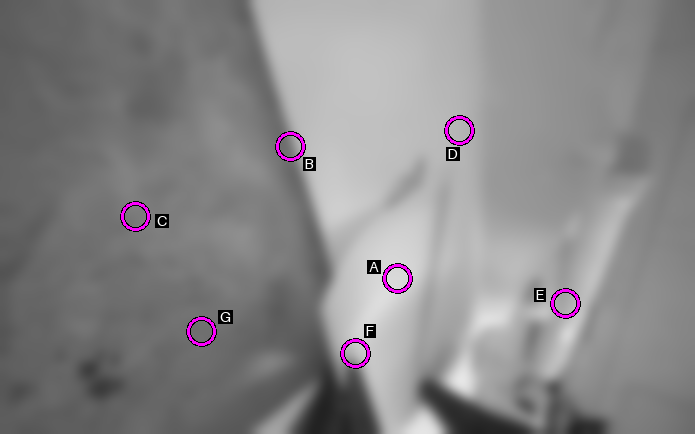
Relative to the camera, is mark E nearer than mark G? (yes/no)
No.
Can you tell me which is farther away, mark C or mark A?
Mark A.
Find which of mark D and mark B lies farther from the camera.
Mark D.
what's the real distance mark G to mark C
3.3 cm.
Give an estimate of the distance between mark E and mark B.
31.2 cm.
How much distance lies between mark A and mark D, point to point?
6.9 cm.
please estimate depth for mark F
10.1 cm.
